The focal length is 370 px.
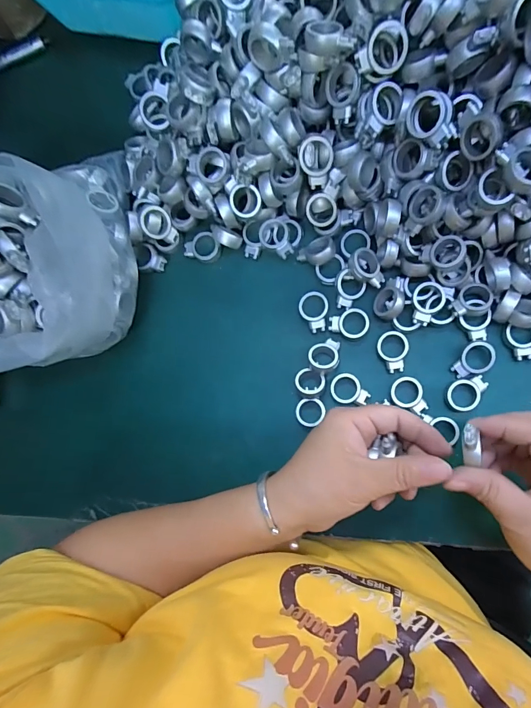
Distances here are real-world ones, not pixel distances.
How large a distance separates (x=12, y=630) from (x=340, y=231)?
1.114 feet

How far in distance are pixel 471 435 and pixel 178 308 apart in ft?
0.921

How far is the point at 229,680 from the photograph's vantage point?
5.62 inches

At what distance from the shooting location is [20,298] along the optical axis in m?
0.311

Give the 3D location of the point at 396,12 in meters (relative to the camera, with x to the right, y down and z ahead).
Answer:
(0.088, -0.218, 0.274)

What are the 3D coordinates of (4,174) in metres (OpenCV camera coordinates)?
(-0.181, -0.121, 0.314)

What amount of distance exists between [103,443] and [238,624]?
24.8 cm

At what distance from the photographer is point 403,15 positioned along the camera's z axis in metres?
0.279

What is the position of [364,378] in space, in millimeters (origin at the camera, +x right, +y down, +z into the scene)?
(86, 23, 315)

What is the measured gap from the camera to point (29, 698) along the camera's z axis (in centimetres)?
13.7

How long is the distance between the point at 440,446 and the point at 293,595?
0.128m

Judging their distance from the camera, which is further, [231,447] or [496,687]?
[231,447]

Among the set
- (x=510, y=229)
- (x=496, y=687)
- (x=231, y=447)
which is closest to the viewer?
(x=496, y=687)

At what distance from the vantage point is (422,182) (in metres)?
0.289

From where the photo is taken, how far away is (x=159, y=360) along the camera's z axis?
1.220 feet

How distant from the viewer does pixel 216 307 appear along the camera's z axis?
1.213 ft

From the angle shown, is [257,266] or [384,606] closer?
[384,606]

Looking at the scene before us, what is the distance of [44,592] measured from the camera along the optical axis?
0.215 m

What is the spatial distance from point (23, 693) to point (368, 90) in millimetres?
389

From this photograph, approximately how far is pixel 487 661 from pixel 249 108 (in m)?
0.390

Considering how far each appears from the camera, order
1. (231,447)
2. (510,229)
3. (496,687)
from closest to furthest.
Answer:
1. (496,687)
2. (510,229)
3. (231,447)

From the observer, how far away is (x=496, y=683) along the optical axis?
16.1 centimetres

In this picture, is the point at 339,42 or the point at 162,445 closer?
the point at 339,42
